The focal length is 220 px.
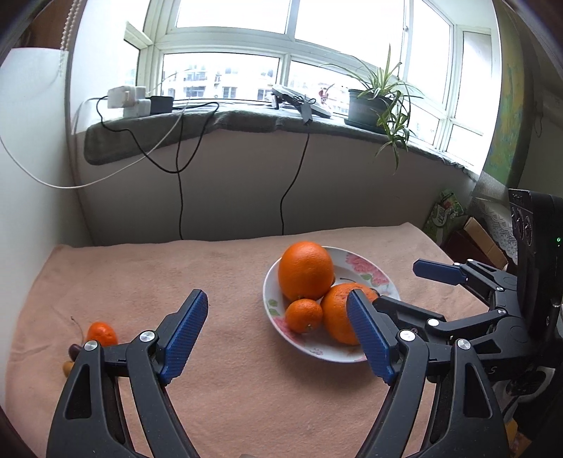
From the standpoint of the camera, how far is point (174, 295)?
244 millimetres

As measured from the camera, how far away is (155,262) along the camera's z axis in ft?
0.93

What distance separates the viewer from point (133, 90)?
0.29 metres

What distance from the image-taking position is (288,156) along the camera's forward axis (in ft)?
1.46

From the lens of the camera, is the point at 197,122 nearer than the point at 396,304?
No

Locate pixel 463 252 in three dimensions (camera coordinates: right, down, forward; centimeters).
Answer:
(75.4, 7.4, 63.3)

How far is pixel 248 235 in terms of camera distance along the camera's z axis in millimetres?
523

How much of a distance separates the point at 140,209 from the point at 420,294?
22.32 inches

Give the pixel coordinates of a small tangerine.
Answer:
(102,333)

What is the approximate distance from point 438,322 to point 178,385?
0.725 feet

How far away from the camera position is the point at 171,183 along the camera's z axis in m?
0.40

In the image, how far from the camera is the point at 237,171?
1.398ft

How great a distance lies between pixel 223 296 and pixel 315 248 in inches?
5.05

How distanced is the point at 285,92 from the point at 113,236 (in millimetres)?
683

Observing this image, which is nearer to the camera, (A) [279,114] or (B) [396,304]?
(B) [396,304]

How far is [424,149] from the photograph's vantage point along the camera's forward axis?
0.56 meters

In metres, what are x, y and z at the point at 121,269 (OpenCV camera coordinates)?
(-0.230, 0.052, 0.258)

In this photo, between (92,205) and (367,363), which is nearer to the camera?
(367,363)
